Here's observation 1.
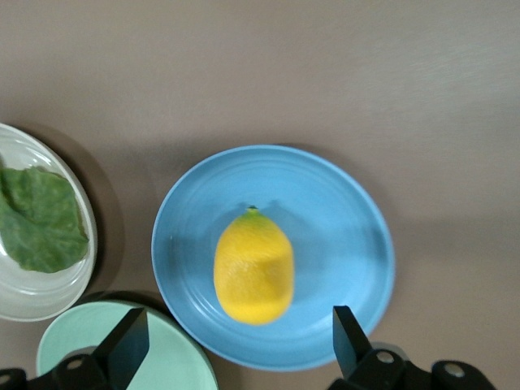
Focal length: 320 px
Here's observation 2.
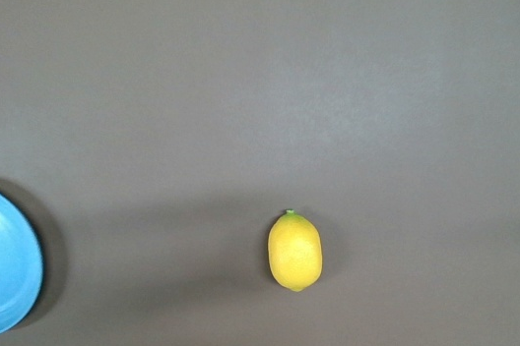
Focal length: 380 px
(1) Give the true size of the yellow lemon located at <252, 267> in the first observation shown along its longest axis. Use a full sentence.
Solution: The longest side of the yellow lemon located at <252, 267> in the first observation shown is approximately 4 inches.
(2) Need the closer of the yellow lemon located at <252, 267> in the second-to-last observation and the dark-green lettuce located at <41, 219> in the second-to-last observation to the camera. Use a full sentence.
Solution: Measured from the camera, the closer of the yellow lemon located at <252, 267> in the second-to-last observation and the dark-green lettuce located at <41, 219> in the second-to-last observation is the yellow lemon.
